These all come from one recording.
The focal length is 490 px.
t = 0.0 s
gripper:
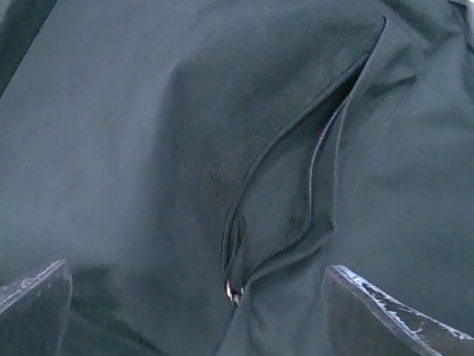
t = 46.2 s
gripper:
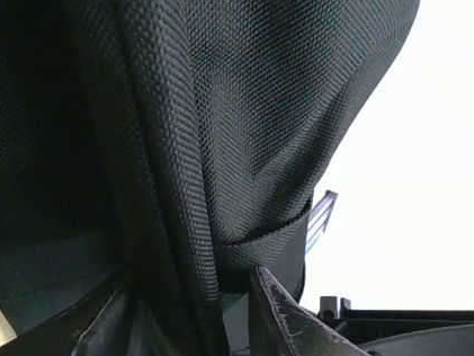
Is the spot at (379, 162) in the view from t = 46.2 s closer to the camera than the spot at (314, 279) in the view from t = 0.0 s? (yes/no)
no
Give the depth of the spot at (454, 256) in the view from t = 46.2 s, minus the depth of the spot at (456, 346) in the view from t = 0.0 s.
643 mm
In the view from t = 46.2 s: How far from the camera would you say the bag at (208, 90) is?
111 mm
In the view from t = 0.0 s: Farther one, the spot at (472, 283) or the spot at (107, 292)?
the spot at (472, 283)
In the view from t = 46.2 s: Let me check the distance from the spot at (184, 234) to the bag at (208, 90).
34 mm
